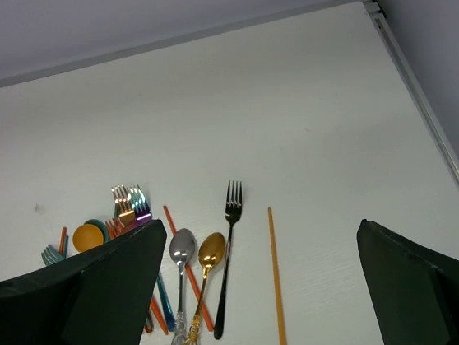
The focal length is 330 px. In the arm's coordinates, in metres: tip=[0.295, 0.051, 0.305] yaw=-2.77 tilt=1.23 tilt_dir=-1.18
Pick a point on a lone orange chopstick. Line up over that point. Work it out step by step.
Lone orange chopstick: at (277, 277)
Where the gripper would land: (276, 282)
Gap right in the picture ~ 0.000 m
Gap up in the picture ~ 0.005 m
Picture right, in the arm's axes = (cos(yaw), sin(yaw)) = (cos(-2.77), sin(-2.77)) = (-0.932, -0.363)
Picture up, in the arm's axes = (-sin(yaw), cos(yaw)) = (0.363, -0.932)
Move = gap right * picture right + gap up * picture up = 0.000 * (-0.932, -0.363) + 0.005 * (0.363, -0.932) = (0.002, -0.005) m
New position = tip + move = (0.295, 0.051) + (0.002, -0.005) = (0.297, 0.046) m
Distance to move = sqrt(0.002**2 + (-0.005)**2) = 0.005 m
Lined up before moving (within 0.02 m)? 0.005 < 0.02, so yes
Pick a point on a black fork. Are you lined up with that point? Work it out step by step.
Black fork: at (227, 258)
Where the gripper would land: (276, 282)
Gap right in the picture ~ -0.067 m
Gap up in the picture ~ 0.031 m
Picture right, in the arm's axes = (cos(yaw), sin(yaw)) = (cos(-2.77), sin(-2.77)) = (-0.932, -0.363)
Picture up, in the arm's axes = (-sin(yaw), cos(yaw)) = (0.363, -0.932)
Move = gap right * picture right + gap up * picture up = -0.067 * (-0.932, -0.363) + 0.031 * (0.363, -0.932) = (0.074, -0.005) m
New position = tip + move = (0.295, 0.051) + (0.074, -0.005) = (0.369, 0.046) m
Distance to move = sqrt(0.074**2 + (-0.005)**2) = 0.074 m
Lined up (within 0.02 m)? 0.074 >= 0.02, so no
